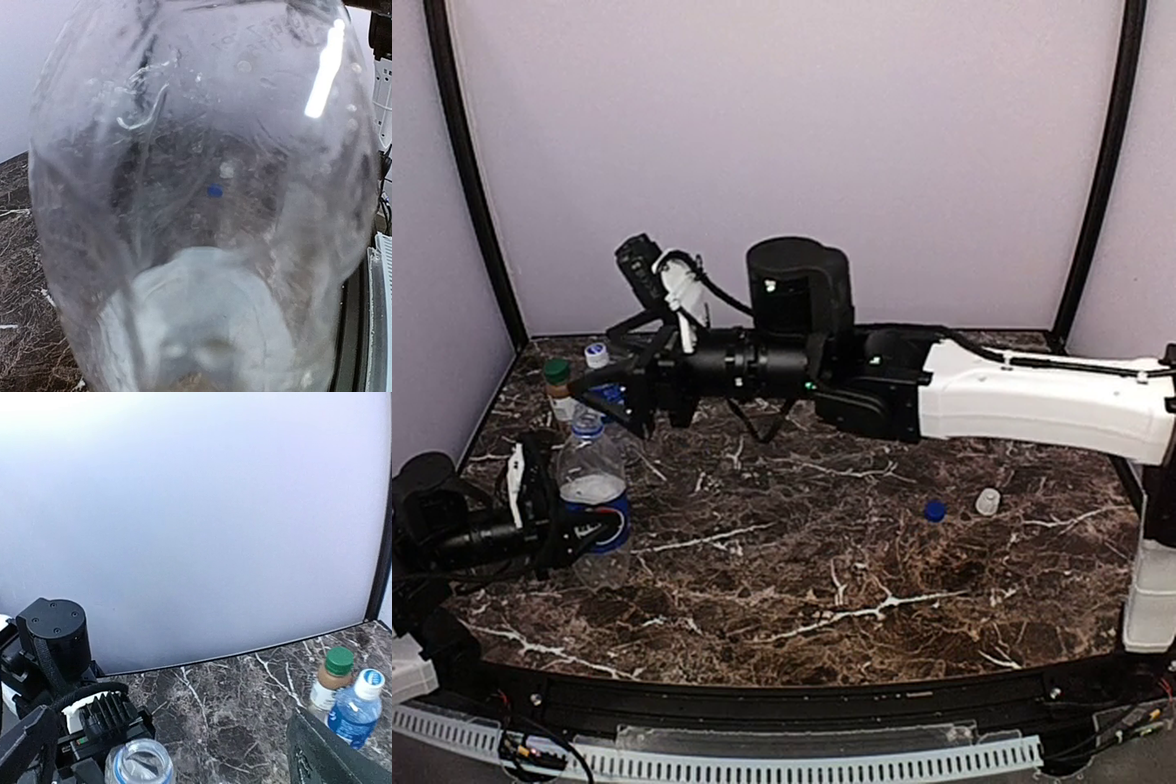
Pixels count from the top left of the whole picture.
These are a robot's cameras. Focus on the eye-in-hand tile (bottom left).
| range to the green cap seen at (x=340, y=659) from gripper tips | 13.6 in |
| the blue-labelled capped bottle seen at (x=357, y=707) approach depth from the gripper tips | 4.7 in |
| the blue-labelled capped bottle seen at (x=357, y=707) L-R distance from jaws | right 8.4 in |
